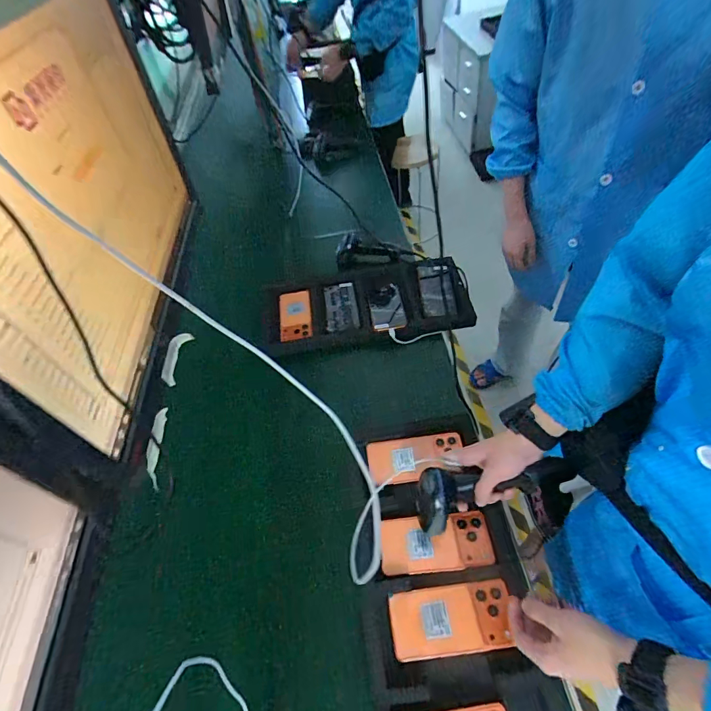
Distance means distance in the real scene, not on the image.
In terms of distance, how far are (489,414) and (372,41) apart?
128.4 cm

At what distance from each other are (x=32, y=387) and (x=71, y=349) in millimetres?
39

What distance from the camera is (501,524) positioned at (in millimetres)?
577

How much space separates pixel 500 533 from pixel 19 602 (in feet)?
1.797

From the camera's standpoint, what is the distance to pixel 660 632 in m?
0.400

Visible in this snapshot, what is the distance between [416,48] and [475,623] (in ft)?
4.822

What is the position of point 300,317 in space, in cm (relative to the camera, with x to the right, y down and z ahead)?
(-12.7, -8.8, 90.7)

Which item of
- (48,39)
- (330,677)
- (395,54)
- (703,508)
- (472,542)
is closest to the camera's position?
(48,39)

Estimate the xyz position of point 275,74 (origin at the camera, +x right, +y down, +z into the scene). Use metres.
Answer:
(-0.294, -1.033, 1.440)

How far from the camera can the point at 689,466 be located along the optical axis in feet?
1.076

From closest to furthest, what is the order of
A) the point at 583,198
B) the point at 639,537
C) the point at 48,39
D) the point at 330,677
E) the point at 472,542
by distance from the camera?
the point at 48,39
the point at 639,537
the point at 330,677
the point at 472,542
the point at 583,198

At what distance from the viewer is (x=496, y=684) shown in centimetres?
47.2

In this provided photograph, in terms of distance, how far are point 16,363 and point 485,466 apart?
0.485 metres

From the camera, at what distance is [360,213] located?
1.720 meters

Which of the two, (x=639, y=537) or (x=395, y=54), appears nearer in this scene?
(x=639, y=537)

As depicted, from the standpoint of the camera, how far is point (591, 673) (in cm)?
38.8

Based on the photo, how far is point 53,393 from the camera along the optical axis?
0.222 metres

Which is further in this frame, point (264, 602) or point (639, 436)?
point (264, 602)

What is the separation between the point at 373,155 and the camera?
1475 millimetres

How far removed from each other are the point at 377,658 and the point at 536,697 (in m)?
0.190

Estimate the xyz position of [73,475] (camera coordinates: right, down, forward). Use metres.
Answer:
(-0.171, 0.073, 0.238)

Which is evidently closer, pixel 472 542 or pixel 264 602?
pixel 264 602

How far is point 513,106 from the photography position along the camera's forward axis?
73.3 cm
